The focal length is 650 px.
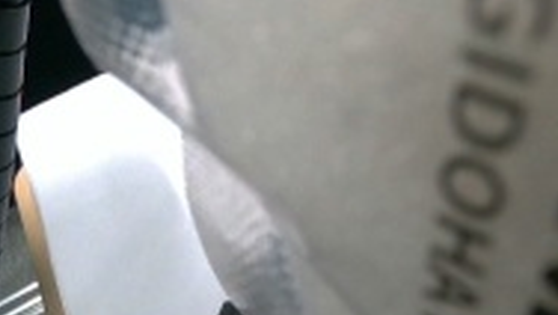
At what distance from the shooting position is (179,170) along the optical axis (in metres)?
0.317

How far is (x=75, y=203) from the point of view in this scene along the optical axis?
32.6 centimetres

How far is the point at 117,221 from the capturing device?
306 millimetres

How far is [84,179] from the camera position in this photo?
0.336 metres

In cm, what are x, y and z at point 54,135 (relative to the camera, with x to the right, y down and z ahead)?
(-11.9, -1.1, 37.0)

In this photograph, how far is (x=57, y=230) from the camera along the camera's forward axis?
0.316 m

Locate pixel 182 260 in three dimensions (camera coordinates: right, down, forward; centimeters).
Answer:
(-4.0, 4.4, 27.5)

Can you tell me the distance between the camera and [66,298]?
284 mm

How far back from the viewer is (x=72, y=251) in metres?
0.303

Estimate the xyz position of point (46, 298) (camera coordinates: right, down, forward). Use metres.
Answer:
(-0.101, 0.063, 0.292)

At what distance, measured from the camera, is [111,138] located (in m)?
0.352

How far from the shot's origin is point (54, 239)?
31.2 cm
